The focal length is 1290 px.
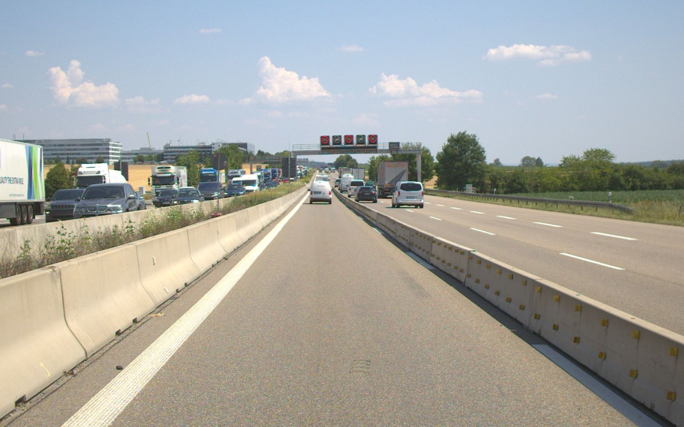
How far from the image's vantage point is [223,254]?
24587mm

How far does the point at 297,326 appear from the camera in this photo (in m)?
14.1

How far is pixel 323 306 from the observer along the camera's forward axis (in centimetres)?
1634

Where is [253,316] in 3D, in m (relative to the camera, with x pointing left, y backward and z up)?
(1.04, -15.00, -1.19)

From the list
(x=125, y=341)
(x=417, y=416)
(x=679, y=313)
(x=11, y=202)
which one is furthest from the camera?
(x=11, y=202)

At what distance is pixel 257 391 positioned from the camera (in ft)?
31.6

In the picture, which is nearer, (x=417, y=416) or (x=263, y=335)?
(x=417, y=416)

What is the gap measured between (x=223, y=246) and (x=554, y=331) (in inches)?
535

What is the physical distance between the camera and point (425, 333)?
13.6 m

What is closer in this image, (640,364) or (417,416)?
(417,416)

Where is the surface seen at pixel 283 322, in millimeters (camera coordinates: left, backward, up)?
(657, -14358, -1204)

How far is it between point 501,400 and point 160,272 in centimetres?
797

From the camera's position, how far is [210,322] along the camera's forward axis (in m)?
14.4

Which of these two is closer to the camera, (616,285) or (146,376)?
(146,376)

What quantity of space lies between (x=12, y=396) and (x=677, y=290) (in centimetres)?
1322

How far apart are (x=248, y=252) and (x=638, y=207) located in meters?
38.9

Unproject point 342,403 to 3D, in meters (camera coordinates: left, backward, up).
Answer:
(0.00, -9.09, -1.33)

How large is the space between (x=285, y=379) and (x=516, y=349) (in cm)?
301

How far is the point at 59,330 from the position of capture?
10402mm

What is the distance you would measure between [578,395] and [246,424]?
2.67 m

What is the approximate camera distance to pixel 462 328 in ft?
45.9

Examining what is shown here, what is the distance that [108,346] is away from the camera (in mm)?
11701

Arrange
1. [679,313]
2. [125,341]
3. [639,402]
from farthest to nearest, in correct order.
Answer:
[679,313] → [125,341] → [639,402]
